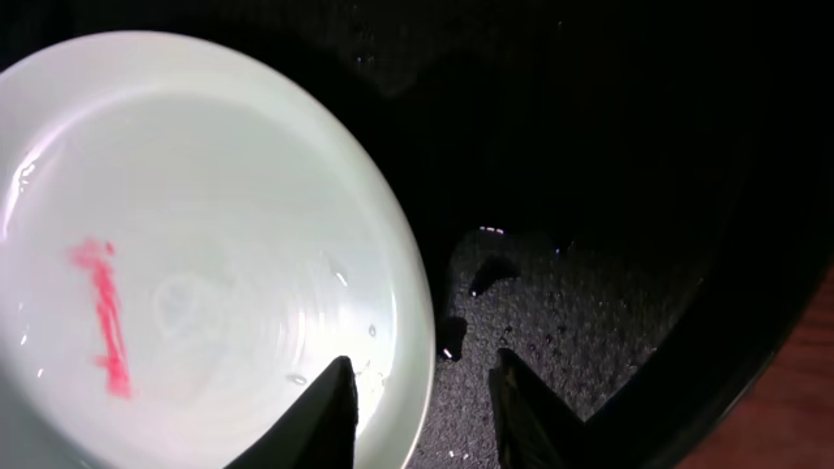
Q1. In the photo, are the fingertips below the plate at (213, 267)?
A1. Yes.

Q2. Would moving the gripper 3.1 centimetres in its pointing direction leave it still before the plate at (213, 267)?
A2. yes

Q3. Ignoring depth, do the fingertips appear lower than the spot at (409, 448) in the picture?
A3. No.

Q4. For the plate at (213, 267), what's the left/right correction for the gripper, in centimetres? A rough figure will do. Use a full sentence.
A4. Relative to the jaws, the side-to-side position of the plate at (213, 267) is 7 centimetres left.

